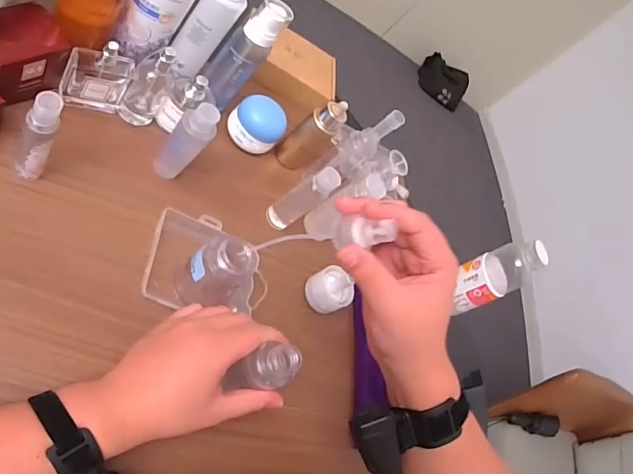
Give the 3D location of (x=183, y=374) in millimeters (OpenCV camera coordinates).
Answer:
(-91, 97, 326)

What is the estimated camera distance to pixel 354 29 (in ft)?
7.938

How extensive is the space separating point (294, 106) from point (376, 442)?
502 millimetres

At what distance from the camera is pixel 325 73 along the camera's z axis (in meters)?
0.721

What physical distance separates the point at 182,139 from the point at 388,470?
1.161 feet

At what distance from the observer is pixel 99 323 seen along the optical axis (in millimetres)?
381

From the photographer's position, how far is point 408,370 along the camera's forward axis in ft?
1.202

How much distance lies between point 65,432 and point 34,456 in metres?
0.026

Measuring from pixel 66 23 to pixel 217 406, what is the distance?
0.400 m

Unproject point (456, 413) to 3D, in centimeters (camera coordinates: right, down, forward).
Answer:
(12.0, 13.9, 37.4)

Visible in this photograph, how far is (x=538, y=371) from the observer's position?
7.447ft

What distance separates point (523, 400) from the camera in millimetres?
1144

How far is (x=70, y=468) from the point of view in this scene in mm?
265

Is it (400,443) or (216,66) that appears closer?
(400,443)

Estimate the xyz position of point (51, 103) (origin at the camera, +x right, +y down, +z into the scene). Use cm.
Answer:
(-20.1, -10.8, 33.3)

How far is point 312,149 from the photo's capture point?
613 mm

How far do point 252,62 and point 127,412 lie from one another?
39.6cm

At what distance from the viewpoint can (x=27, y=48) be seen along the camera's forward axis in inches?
16.91

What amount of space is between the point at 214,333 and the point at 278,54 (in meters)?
0.462
